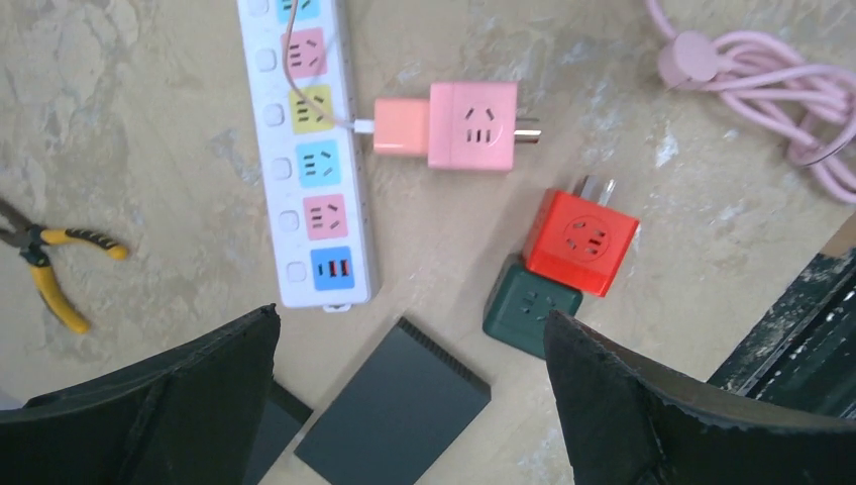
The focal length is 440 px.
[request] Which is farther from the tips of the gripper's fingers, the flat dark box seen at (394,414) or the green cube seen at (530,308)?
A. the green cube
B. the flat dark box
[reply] B.
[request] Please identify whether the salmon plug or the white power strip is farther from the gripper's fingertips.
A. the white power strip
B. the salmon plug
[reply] A.
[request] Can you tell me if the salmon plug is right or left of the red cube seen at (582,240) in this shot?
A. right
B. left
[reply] B.
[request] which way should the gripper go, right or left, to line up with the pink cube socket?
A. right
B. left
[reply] A.
